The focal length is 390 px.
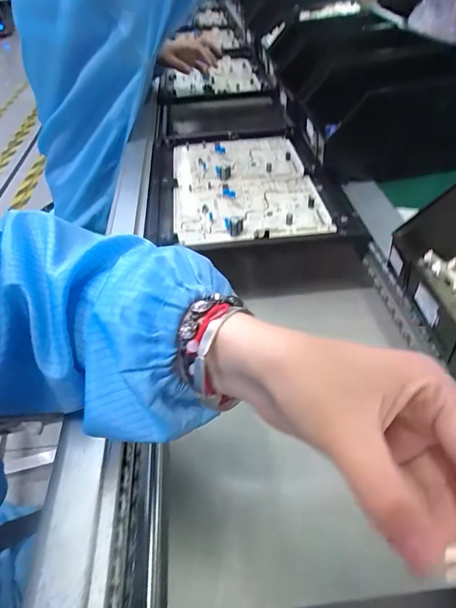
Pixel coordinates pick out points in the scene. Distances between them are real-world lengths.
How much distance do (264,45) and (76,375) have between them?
0.912 meters

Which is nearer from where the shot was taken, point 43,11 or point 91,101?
point 43,11

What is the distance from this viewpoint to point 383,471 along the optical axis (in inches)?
5.23

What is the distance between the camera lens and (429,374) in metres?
0.157

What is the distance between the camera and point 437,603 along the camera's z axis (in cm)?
21.1

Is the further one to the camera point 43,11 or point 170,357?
point 43,11

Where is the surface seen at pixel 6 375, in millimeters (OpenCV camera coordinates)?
(-147, 48, 257)

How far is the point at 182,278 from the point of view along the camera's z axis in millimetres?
228

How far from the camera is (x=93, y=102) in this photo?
2.213ft

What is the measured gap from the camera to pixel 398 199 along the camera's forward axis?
56.5 cm

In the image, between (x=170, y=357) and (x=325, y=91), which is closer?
(x=170, y=357)

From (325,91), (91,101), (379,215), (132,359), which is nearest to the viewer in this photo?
(132,359)

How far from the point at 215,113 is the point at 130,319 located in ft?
3.413

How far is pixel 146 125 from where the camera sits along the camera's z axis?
659 millimetres

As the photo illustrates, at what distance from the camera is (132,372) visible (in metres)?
0.209

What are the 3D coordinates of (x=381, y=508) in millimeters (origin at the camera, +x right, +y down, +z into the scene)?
(51, 68, 128)

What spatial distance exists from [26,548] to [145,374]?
0.293 m

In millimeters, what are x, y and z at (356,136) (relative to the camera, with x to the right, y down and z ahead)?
(161, -211, 484)

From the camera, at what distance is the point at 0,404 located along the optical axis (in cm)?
28.0

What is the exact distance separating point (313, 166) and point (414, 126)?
0.134 metres

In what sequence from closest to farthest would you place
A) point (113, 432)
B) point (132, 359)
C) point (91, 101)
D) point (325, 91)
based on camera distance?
point (132, 359) → point (113, 432) → point (325, 91) → point (91, 101)

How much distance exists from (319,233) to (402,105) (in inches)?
6.92

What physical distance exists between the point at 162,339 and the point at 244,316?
0.047m
